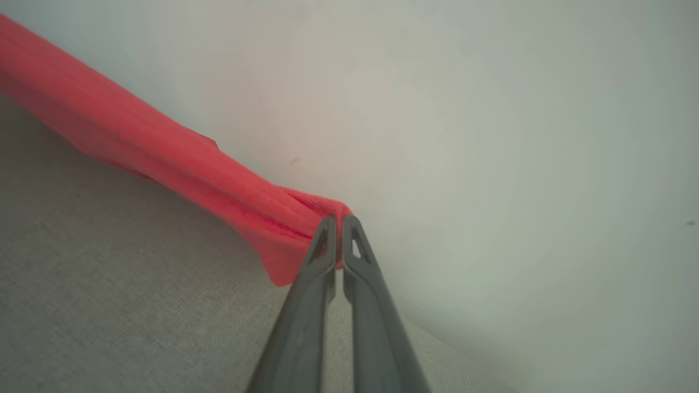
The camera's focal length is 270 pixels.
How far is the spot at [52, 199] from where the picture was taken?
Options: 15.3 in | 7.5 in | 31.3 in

7.5 in

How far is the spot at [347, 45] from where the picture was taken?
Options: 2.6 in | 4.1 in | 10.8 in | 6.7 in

10.8 in

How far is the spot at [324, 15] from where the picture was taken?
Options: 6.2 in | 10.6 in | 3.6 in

10.6 in

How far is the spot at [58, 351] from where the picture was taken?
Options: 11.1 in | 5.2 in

5.2 in

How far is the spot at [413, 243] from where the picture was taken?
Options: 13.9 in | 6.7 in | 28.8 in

13.9 in

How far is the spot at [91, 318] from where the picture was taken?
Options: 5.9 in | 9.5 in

5.9 in

